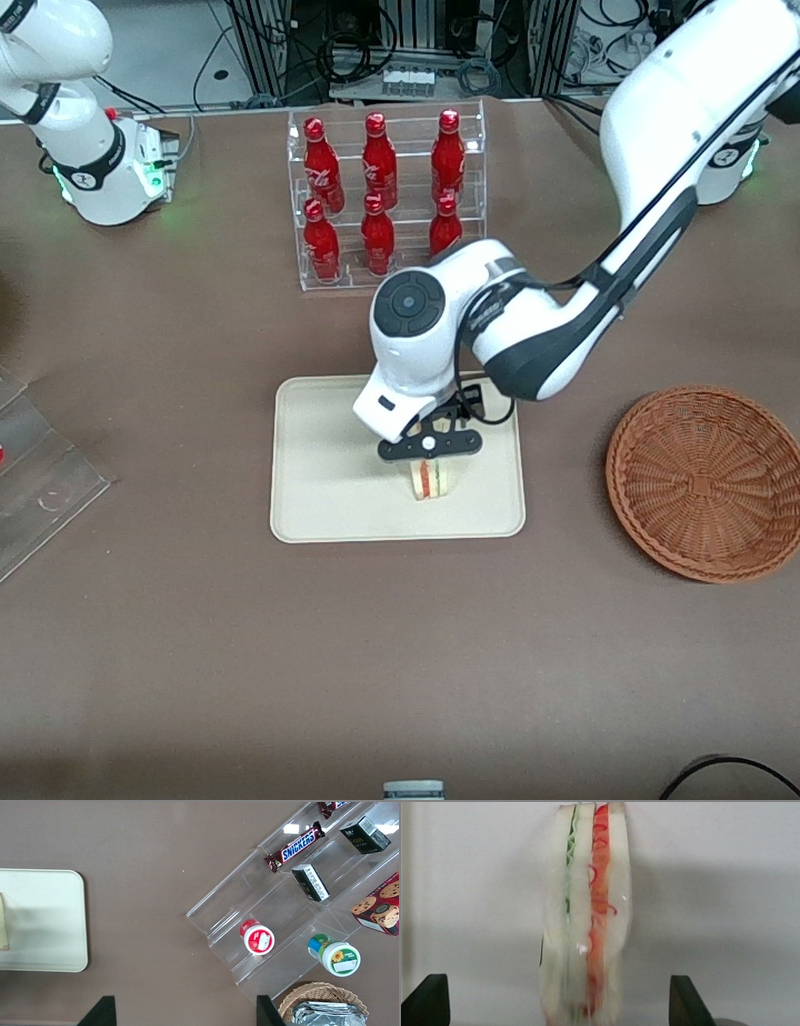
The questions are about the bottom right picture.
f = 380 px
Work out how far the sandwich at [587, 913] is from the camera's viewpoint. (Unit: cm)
It's about 20.5 centimetres away.

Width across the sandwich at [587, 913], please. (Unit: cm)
My estimate is 4.9 centimetres.

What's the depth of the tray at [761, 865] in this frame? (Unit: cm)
About 26.4 centimetres.

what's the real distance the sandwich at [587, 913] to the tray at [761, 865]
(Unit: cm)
Best guess: 13.9 centimetres.

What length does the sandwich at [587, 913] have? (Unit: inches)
Roughly 5.5 inches at its longest.

